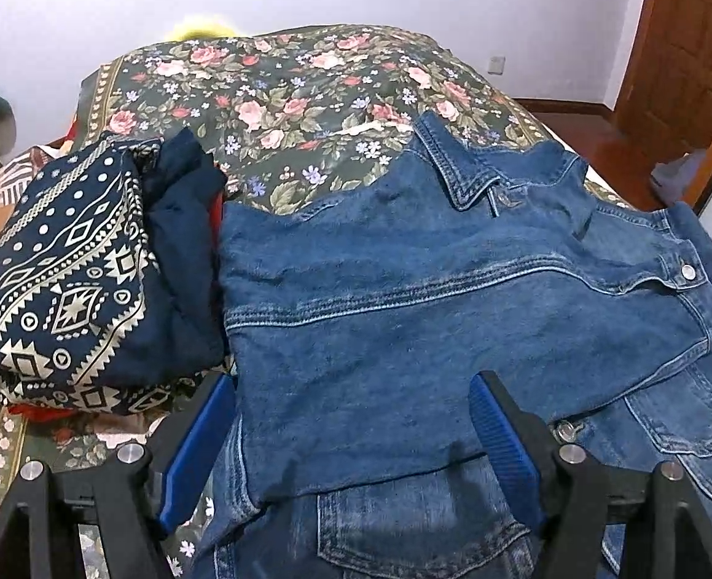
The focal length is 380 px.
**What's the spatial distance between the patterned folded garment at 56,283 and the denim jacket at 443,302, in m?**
approx 0.242 m

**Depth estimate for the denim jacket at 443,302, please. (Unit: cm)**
Its depth is about 22.4 cm.

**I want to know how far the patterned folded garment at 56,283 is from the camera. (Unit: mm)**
About 178 mm from the camera.

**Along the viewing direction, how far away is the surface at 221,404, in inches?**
The camera is 3.9 in from the surface at 221,404.

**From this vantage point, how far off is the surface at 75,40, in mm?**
845 mm.

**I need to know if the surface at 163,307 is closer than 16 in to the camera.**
Yes

